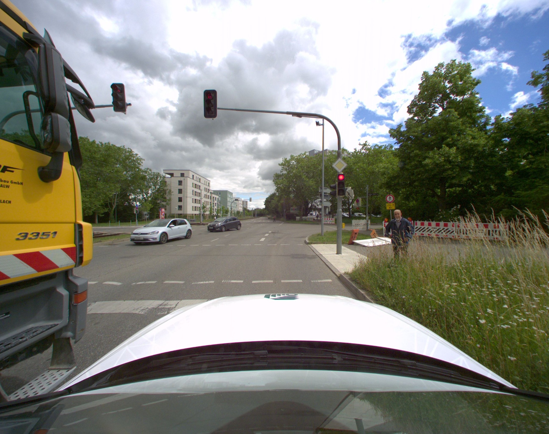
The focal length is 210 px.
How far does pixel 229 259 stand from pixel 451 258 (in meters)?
6.11

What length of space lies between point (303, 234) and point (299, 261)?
9136 millimetres

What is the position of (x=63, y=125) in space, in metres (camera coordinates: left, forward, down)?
(1.44, 1.38, -0.59)

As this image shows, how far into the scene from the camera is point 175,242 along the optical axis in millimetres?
12263

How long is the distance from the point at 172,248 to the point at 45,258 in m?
9.49

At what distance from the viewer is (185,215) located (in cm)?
6674

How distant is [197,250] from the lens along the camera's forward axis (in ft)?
31.5

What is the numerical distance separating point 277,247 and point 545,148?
15.1m

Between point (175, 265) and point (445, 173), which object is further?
point (445, 173)

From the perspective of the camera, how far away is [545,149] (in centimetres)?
1086

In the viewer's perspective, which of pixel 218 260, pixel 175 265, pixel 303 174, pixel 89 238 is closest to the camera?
pixel 89 238

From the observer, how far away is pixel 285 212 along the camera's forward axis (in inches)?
2011

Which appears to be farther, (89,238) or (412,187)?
(412,187)

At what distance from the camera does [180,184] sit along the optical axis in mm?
71695

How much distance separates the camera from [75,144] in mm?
1400

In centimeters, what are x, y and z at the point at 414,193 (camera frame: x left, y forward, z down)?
(-1267, 1907, -206)

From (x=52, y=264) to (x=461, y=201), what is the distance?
2147 centimetres

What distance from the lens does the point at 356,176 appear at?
34.6 meters

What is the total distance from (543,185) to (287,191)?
3707 centimetres

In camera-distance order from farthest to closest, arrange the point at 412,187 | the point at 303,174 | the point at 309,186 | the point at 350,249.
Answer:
the point at 303,174, the point at 309,186, the point at 412,187, the point at 350,249

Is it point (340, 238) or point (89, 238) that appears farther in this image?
point (340, 238)

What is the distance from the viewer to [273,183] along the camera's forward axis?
150 feet

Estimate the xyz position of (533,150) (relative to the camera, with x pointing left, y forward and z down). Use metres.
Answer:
(-13.33, 10.73, -3.38)
